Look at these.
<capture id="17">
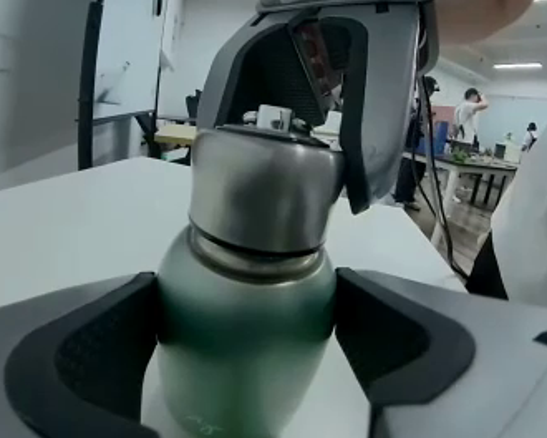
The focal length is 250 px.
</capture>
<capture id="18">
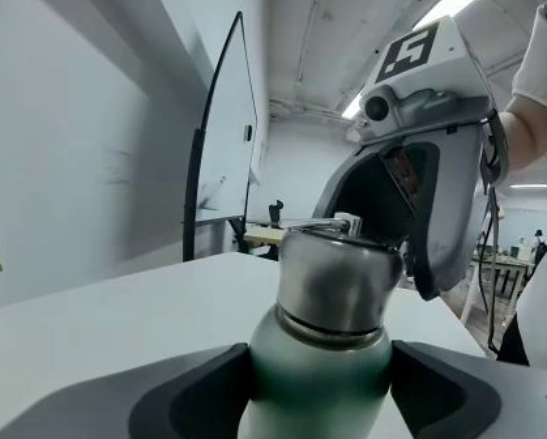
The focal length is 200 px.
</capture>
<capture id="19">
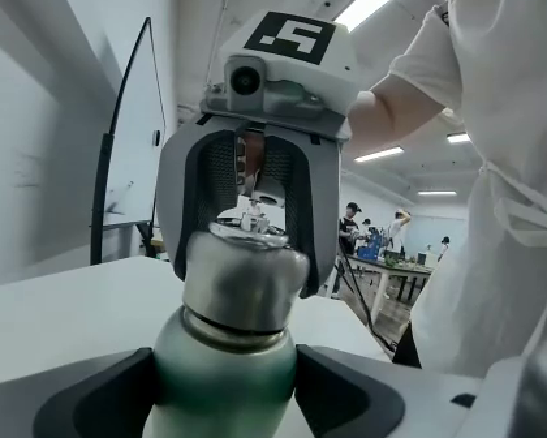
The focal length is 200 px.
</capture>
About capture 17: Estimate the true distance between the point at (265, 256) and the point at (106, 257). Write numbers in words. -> twenty-one centimetres
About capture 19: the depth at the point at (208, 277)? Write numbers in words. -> seven centimetres
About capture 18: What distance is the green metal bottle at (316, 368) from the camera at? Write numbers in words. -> six centimetres
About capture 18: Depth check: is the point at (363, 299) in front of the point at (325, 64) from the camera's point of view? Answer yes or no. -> yes
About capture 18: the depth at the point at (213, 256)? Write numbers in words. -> fifty-four centimetres
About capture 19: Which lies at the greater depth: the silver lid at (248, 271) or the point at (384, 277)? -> the point at (384, 277)
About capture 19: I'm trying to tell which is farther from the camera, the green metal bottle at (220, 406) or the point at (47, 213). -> the point at (47, 213)
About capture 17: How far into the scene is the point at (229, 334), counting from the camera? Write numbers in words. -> nine centimetres
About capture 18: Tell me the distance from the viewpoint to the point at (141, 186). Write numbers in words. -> eighty-three centimetres
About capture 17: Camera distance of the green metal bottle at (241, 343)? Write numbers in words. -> nine centimetres
